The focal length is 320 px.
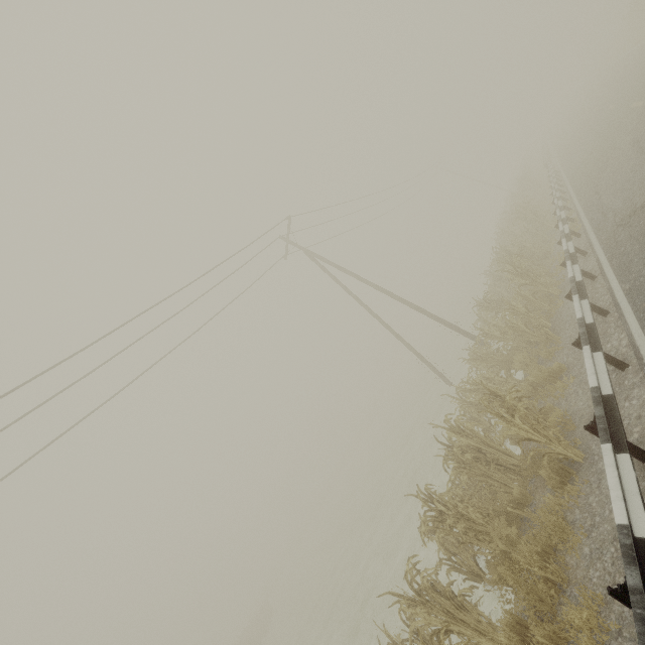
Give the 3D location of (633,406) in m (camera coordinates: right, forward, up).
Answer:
(4.73, 4.91, -1.28)

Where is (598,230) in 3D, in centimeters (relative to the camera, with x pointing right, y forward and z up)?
(830, 971, 278)

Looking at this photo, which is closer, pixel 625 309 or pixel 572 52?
pixel 625 309

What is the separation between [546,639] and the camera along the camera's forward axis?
3.92 m

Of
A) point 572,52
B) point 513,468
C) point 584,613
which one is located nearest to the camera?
point 584,613

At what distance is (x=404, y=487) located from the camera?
1747 cm

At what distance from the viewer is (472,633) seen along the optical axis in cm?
492

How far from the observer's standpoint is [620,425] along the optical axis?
3916mm

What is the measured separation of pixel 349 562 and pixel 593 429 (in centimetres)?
1997

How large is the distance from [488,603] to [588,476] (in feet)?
12.9

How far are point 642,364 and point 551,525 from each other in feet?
9.46

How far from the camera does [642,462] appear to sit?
404 cm

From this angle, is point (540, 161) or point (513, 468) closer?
point (513, 468)

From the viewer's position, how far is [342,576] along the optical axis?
18953 millimetres

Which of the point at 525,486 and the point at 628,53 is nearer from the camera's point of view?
the point at 525,486

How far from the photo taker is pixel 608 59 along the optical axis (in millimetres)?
32625

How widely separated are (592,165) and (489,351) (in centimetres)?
1043

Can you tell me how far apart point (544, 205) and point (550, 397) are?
18844 mm

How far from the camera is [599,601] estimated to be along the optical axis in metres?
3.75

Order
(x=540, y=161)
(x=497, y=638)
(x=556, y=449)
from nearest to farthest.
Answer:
(x=497, y=638) → (x=556, y=449) → (x=540, y=161)
